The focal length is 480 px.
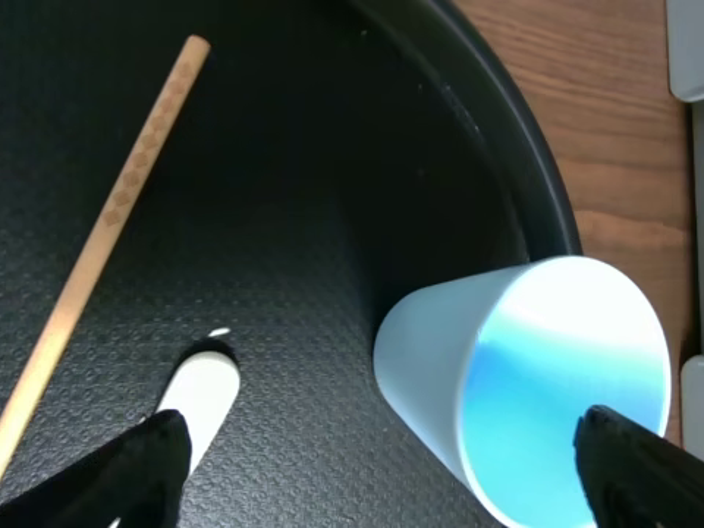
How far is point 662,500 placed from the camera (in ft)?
0.22

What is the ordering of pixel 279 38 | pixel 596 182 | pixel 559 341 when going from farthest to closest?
pixel 596 182
pixel 279 38
pixel 559 341

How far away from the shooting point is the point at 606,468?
0.08m

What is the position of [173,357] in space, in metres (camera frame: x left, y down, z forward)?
(0.062, 0.033, 0.172)

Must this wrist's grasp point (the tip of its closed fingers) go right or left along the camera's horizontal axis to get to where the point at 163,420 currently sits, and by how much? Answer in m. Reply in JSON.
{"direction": "left", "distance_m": 0.040}

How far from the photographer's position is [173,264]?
173 millimetres

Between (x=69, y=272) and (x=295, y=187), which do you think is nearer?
(x=69, y=272)

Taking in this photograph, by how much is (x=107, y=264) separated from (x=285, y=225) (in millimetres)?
62

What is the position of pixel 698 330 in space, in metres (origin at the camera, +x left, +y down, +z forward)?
(-0.211, 0.041, 0.274)

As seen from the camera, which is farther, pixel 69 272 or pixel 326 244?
pixel 326 244

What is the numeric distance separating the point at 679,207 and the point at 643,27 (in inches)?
4.27

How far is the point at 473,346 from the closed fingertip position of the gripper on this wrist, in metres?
0.04

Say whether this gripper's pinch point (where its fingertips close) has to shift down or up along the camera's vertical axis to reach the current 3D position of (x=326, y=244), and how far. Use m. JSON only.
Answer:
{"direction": "up", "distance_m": 0.042}

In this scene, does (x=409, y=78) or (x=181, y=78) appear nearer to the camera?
(x=181, y=78)

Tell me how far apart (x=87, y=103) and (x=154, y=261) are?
0.06 metres

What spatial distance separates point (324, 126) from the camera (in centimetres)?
19.3

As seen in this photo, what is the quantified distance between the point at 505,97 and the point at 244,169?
4.55 inches

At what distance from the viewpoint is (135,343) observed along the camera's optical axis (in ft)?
0.55

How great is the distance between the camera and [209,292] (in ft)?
0.58

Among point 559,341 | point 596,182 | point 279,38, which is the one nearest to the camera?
point 559,341

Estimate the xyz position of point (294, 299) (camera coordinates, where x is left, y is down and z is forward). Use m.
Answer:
(0.022, 0.014, 0.187)

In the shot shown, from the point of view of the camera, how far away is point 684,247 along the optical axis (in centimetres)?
27.3

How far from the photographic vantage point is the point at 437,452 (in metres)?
0.14

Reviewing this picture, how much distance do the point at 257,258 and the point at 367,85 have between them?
0.09m

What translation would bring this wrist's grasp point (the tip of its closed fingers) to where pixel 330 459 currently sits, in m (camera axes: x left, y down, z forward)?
(0.014, 0.044, 0.095)

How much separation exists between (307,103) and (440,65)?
0.209 feet

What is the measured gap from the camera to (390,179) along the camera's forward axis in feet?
0.66
